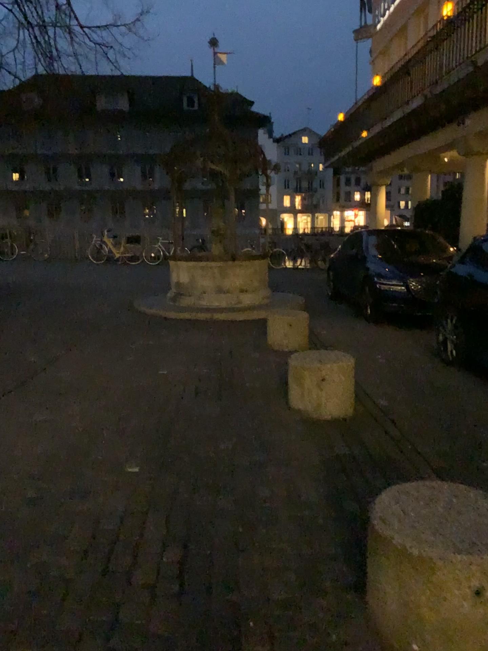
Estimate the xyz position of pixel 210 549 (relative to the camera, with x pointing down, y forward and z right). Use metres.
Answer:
(0.95, 2.21, -0.13)

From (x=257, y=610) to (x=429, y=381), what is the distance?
132 inches

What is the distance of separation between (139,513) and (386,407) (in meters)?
2.26

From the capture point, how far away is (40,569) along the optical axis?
6.80 feet

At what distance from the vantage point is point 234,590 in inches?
77.4

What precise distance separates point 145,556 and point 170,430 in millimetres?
1405

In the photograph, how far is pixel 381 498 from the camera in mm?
1799

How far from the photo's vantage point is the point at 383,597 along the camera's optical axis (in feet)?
5.40

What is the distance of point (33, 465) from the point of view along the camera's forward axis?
3000mm

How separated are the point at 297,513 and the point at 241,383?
2.16m

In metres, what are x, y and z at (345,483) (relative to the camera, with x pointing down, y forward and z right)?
(0.86, 2.80, 0.53)

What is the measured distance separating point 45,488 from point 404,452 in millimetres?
2025

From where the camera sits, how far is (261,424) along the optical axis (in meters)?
3.68

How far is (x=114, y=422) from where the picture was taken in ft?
12.1

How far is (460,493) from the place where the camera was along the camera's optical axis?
183cm

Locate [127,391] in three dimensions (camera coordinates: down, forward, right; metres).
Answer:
(0.59, 4.35, -0.94)

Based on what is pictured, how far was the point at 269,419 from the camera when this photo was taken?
379cm
